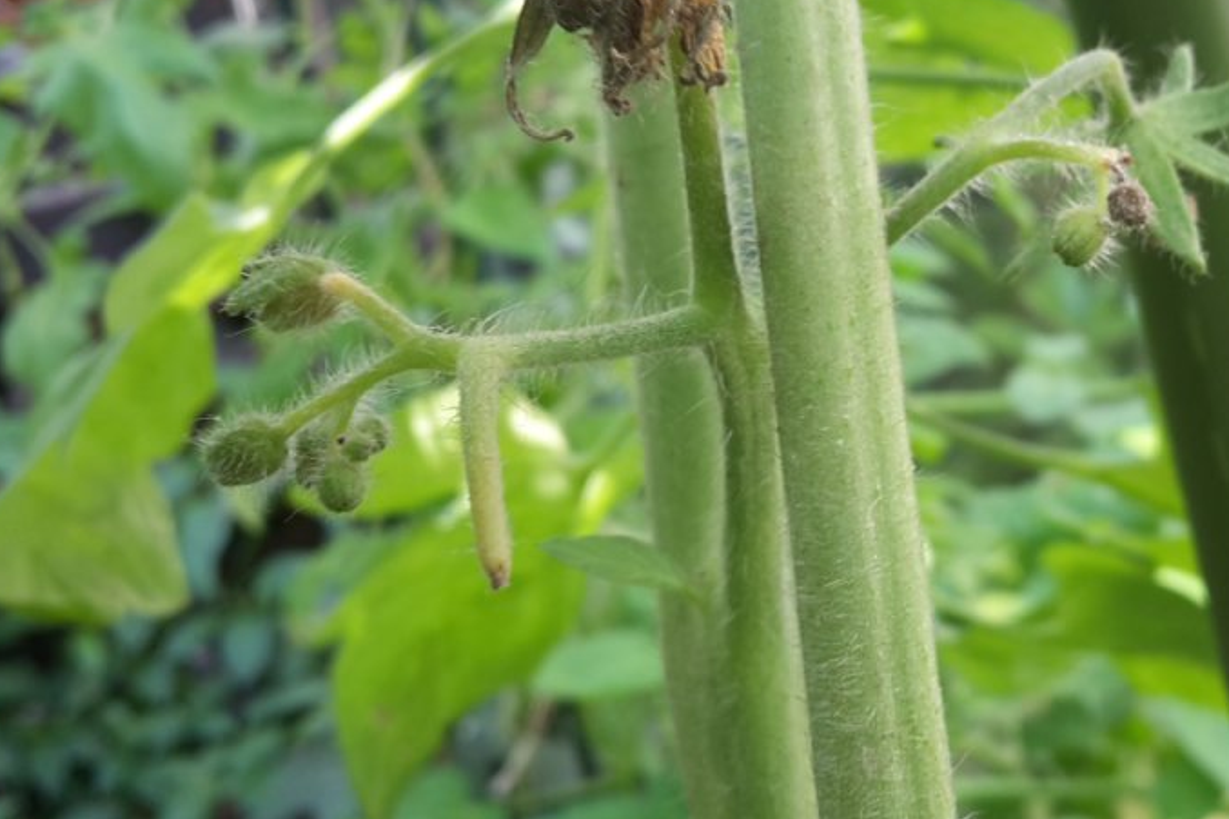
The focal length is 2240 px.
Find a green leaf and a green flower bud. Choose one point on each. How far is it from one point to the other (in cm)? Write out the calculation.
Green leaf: at (452, 623), depth ≈ 35.5 cm
Green flower bud: at (285, 291), depth ≈ 19.3 cm
Offset across the image ≈ 4.9 cm
Depth offset = 35.5 - 19.3 = 16.2 cm
Distance = sqrt(offset across the image^2 + depth offset^2) = sqrt(4.9^2 + 16.2^2) = 16.9 cm
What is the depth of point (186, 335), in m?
0.349
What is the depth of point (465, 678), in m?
0.359
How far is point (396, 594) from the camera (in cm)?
35.4
